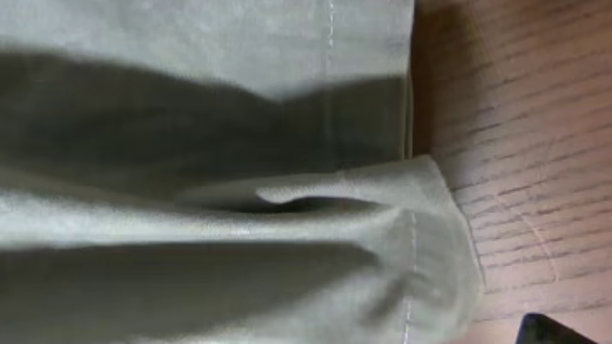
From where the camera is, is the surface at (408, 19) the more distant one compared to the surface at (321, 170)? No
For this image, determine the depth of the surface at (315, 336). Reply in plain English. Its depth is about 16.7 centimeters.
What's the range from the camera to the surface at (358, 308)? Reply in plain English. It's 16.6 centimeters away.
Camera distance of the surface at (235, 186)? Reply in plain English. The surface at (235, 186) sits about 14.9 centimeters away.
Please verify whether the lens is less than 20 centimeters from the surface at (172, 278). Yes
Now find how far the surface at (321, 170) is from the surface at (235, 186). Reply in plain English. Close to 2.4 centimeters.
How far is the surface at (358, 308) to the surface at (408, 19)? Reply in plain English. 8.6 centimeters
